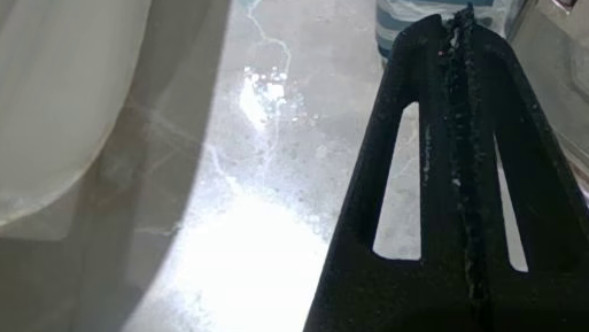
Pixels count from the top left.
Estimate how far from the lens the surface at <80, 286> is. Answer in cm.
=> From the viewpoint of this photo, the surface at <80, 286> is 71.8 centimetres away.
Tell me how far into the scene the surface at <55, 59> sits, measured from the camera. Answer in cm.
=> From the viewpoint of this photo, the surface at <55, 59> is 63.3 centimetres away.
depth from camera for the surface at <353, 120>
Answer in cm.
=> Seen from the camera, the surface at <353, 120> lies at a depth of 74.8 centimetres.
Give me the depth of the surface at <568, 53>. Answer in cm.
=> Measured from the camera, the surface at <568, 53> is 53.2 centimetres away.
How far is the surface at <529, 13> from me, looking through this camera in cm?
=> Relative to the camera, the surface at <529, 13> sits at a depth of 51.7 centimetres.
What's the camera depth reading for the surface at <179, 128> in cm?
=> The distance from the camera to the surface at <179, 128> comes out to 75.7 centimetres.
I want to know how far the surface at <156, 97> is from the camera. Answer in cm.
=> The depth of the surface at <156, 97> is 76.8 centimetres.
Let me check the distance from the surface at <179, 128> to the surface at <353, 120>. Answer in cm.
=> The estimated distance from the surface at <353, 120> to the surface at <179, 128> is 17.4 centimetres.
